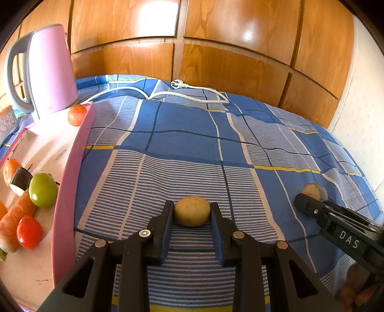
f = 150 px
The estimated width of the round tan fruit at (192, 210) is 0.028 m.
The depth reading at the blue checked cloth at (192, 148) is 0.190 m.
